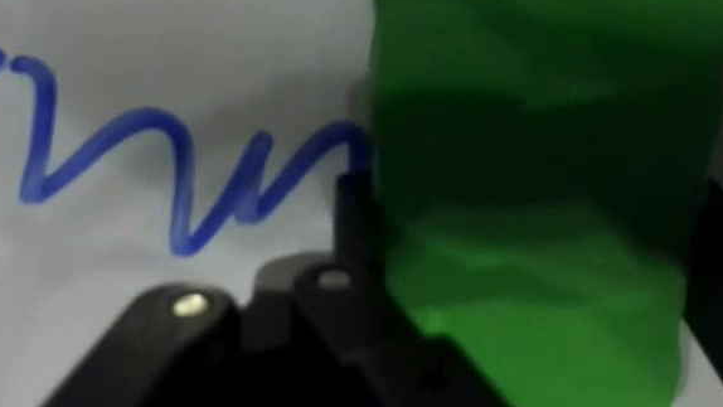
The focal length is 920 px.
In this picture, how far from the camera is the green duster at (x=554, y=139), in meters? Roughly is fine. ~0.14 m.
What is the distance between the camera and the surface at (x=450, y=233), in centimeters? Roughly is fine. ~15 cm.
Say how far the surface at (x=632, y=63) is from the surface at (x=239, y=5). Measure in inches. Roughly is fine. ~3 in.
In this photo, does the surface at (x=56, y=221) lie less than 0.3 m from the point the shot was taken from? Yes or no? Yes.
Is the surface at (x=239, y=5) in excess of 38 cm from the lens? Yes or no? No.
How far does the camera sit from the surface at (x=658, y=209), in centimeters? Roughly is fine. ~15 cm.
